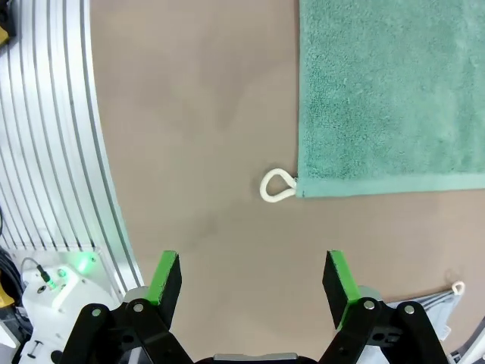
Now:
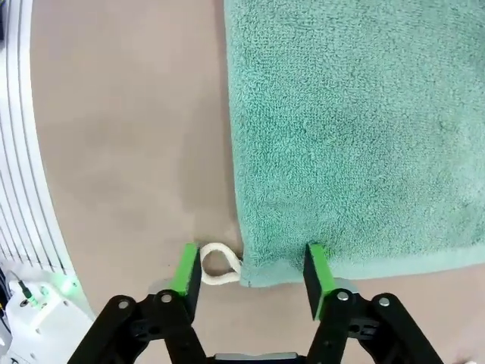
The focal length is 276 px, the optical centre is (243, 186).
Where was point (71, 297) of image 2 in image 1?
[89, 275]
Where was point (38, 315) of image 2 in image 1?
[58, 296]
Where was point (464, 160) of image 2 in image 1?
[437, 107]
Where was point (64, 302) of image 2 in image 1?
[83, 281]
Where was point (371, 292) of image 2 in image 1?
[381, 208]
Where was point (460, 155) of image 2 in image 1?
[433, 104]
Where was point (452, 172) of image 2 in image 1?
[428, 115]
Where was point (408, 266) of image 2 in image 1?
[405, 186]
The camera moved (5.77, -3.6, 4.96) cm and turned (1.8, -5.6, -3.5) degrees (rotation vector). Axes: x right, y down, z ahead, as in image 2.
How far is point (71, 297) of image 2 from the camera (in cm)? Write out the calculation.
Match in image 1: (89, 275)
Lens distortion: too large to triangulate
Depth ≈ 36.7 cm
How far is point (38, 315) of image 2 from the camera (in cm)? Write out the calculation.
Match in image 1: (58, 296)
Lens distortion: too large to triangulate
Depth ≈ 31.7 cm
